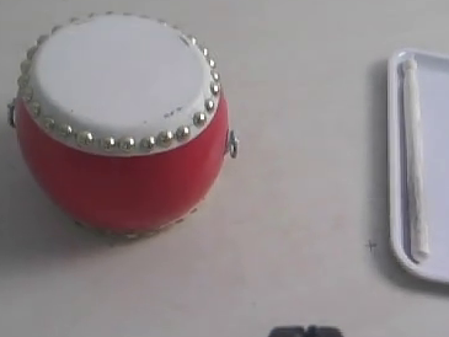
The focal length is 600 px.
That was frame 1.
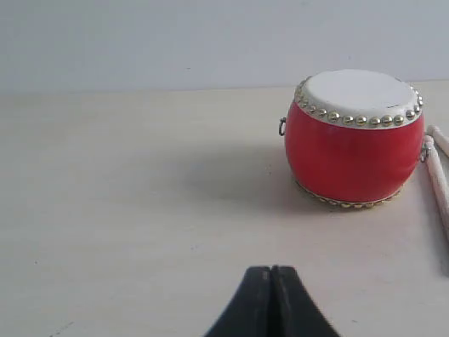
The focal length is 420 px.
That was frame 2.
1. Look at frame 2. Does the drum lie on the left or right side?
Right.
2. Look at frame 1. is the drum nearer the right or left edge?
Left.
